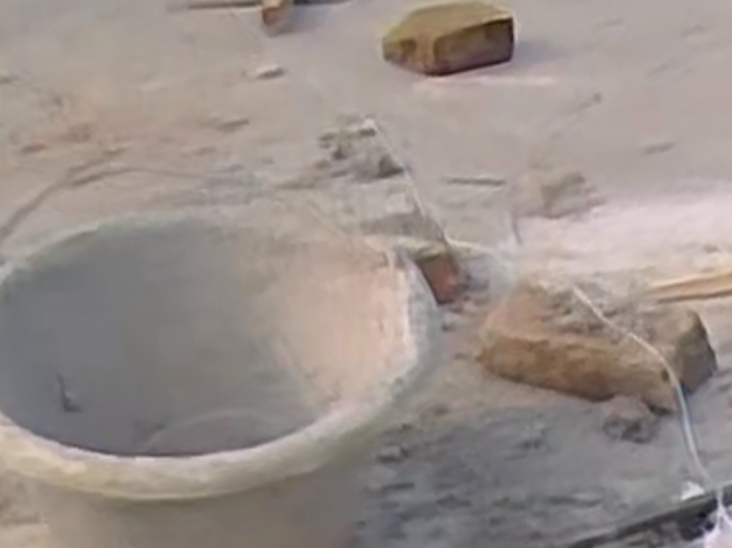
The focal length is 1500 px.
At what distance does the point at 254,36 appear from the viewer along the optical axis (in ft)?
6.00

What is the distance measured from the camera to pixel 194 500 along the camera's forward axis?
683 mm

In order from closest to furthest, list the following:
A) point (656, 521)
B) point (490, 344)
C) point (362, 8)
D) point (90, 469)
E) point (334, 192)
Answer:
point (90, 469)
point (656, 521)
point (490, 344)
point (334, 192)
point (362, 8)

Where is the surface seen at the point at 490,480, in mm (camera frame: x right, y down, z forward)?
(77, 128, 925)

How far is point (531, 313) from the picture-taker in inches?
40.32

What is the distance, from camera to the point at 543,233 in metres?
1.25

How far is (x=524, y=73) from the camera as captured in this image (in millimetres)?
1617

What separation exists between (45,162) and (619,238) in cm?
59.6

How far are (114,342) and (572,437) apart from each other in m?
0.30

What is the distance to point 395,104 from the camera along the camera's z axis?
152.1 cm

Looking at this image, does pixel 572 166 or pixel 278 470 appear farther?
pixel 572 166

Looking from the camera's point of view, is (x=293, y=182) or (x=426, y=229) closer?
(x=426, y=229)

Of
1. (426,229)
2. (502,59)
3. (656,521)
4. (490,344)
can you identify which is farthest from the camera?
(502,59)

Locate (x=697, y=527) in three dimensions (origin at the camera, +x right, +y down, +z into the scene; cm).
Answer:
(19.1, 14.6, 86.0)

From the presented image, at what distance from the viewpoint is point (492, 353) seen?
1038 millimetres

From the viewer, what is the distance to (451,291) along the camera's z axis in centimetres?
112.3

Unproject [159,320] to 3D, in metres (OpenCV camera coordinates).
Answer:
(-0.123, 0.028, 0.891)

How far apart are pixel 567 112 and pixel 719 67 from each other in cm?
18.5

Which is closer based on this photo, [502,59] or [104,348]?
[104,348]

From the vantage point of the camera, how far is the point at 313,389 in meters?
0.91

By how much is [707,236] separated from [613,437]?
32.6 cm

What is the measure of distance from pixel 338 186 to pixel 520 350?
38.5cm

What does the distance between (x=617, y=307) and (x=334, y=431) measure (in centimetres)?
38.1
